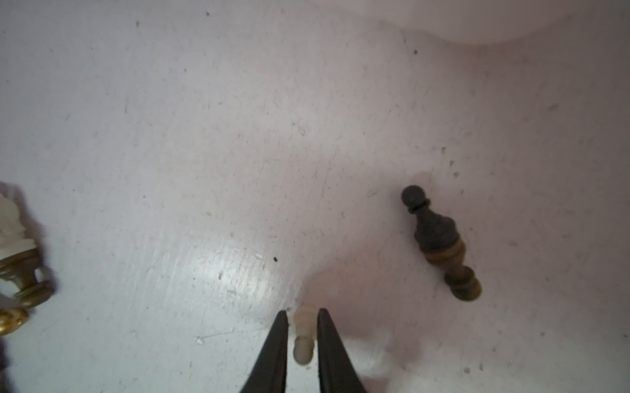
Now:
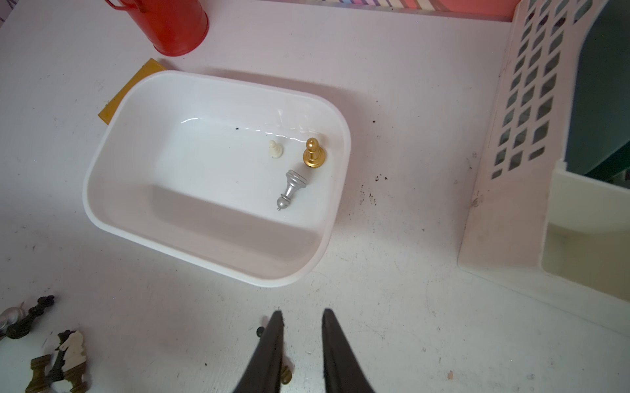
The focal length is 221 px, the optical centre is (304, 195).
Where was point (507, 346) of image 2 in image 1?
out of view
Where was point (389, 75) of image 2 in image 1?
out of view
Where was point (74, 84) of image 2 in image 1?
out of view
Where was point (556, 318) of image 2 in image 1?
out of view
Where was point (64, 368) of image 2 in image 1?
out of view
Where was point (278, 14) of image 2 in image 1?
out of view
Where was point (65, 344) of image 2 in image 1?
out of view
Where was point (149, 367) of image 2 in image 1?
[162, 262]
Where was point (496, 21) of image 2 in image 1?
out of view
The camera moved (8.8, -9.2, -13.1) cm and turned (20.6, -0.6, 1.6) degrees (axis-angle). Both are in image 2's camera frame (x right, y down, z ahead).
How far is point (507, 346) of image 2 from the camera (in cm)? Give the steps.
In image 1: out of view, so can't triangulate
Estimated depth ≈ 19.7 cm
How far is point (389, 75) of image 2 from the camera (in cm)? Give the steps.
In image 1: out of view, so can't triangulate
Estimated depth ≈ 28.0 cm
